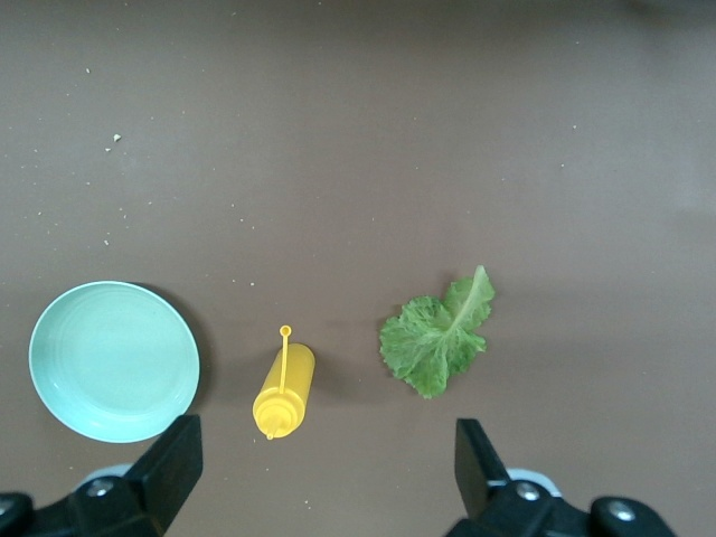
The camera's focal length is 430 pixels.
[request] With image x growing to the right, if the target is the green lettuce leaf and the gripper is at the yellow squeeze bottle located at (280, 405), is the error (target x minus gripper x) negative or positive?
[reply] positive
[request] Does moving the green lettuce leaf rightward, as the camera sees it, eat into the gap between it and the yellow squeeze bottle located at (280, 405)?
[reply] no
